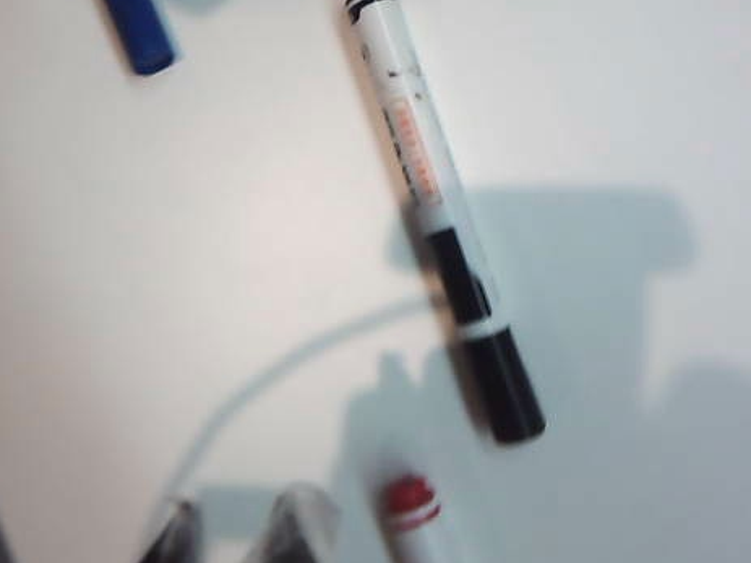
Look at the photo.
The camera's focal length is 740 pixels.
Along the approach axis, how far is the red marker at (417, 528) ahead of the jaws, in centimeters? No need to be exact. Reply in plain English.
Measured along the approach axis, the fingertips are short of the red marker at (417, 528) by 8 centimeters.
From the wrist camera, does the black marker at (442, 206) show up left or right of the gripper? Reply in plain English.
From the hand's current position, the black marker at (442, 206) is to the right.
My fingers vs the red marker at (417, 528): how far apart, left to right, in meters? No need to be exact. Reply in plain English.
The left/right displacement of the red marker at (417, 528) relative to the tool tip is 0.04 meters right.
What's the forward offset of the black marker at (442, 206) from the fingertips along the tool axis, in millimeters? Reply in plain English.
In the pointing direction, the distance still to close between the jaws and the black marker at (442, 206) is 135 millimeters.
